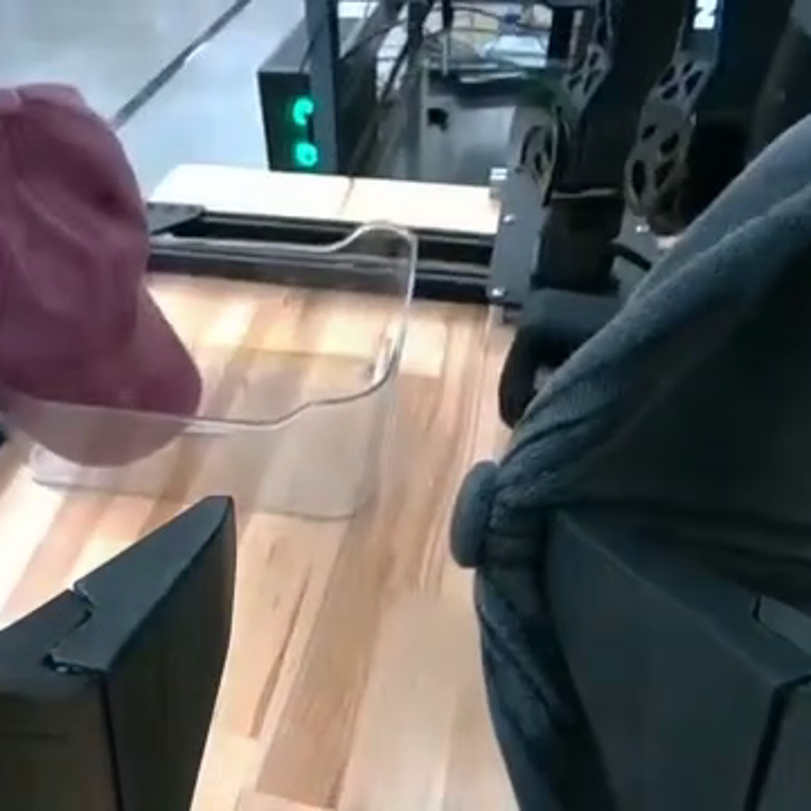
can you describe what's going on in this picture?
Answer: a gripper with dark jaws is over a wooden tabletop, with dark grey-blue fabric bunched up at the right jaw. on the left, a dusty pink cap rests in a clear plastic bin. behind the table there's dark equipment with cables and some glowing green lights.
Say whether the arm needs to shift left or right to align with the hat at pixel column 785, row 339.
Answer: right
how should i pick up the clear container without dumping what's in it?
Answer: keep it level and lift slowly
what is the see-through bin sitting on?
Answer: a wooden tabletop
